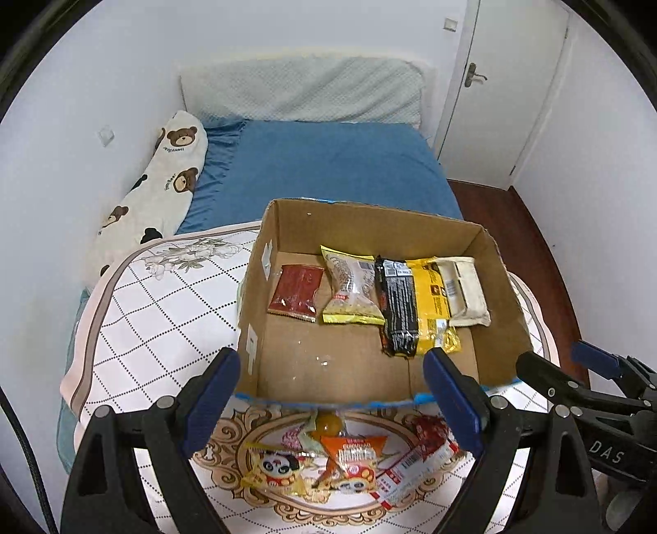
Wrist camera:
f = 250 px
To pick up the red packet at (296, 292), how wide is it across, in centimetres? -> around 5.6 centimetres
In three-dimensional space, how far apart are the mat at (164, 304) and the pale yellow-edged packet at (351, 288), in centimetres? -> around 26.4 centimetres
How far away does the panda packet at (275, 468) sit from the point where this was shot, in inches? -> around 9.4 inches
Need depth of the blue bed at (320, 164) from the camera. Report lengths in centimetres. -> around 101.9 centimetres
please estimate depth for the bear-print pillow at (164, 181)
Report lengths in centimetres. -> around 86.0 centimetres
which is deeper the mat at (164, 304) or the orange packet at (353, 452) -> the mat
